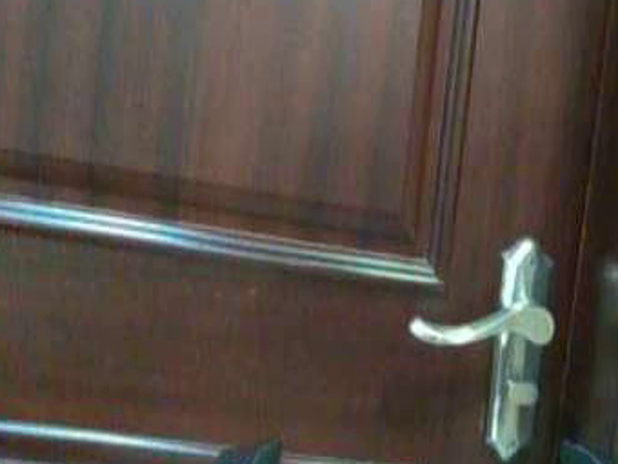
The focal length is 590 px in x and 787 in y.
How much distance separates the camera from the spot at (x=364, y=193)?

approx. 50.1 cm

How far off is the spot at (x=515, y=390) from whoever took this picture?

approx. 48.2 cm

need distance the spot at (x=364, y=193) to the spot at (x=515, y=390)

approx. 18.1 cm

